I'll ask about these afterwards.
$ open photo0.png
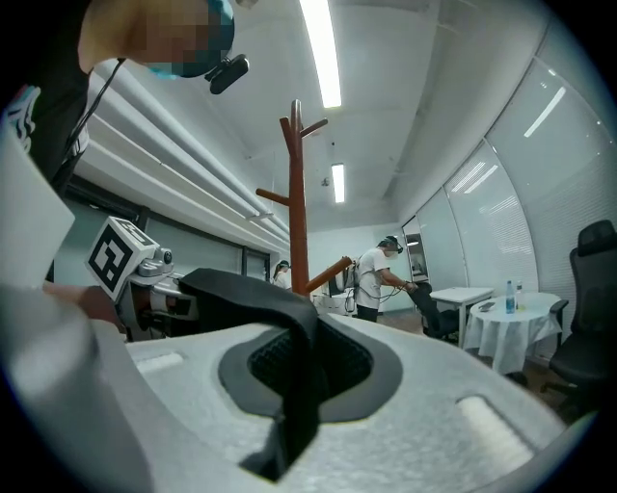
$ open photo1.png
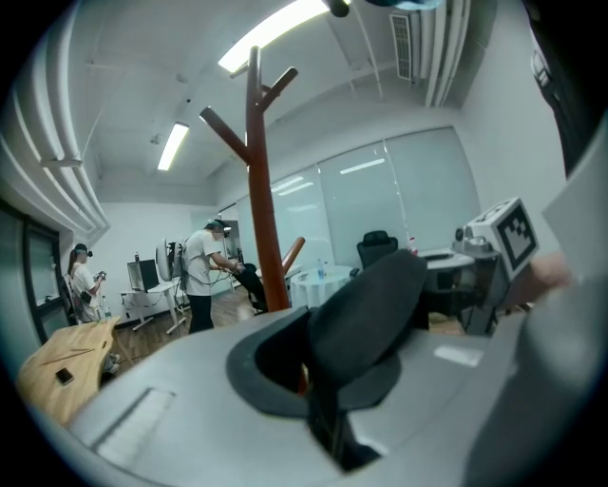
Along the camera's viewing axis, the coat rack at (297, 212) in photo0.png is 0.3 m out.
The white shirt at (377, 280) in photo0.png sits 1.6 m from the camera.
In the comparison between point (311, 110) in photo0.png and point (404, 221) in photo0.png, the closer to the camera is point (311, 110) in photo0.png.
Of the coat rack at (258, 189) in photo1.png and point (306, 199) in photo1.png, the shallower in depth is the coat rack at (258, 189) in photo1.png.
